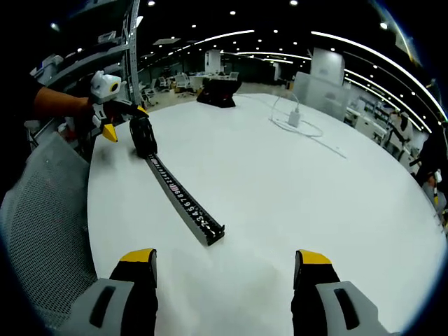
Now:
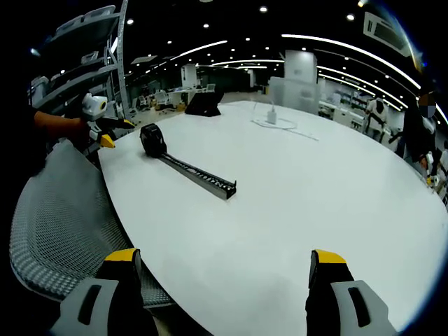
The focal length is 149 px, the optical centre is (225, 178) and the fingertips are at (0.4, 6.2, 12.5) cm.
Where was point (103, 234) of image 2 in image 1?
[73, 239]
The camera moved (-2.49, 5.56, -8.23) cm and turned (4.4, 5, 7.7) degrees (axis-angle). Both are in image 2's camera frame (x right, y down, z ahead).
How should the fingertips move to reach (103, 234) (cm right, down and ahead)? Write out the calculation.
Match in image 1: (73, 239)
Lens distortion: too large to triangulate
Estimated depth ≈ 15.5 cm
Right of the camera ≈ -18.3 cm
Down from the camera ≈ 8.5 cm
Offset = (right, down, depth) - fingertips = (-18.3, 8.5, 15.5) - (0.4, 6.2, 12.5) = (-18.7, 2.3, 3.0) cm
Between the fingers? no
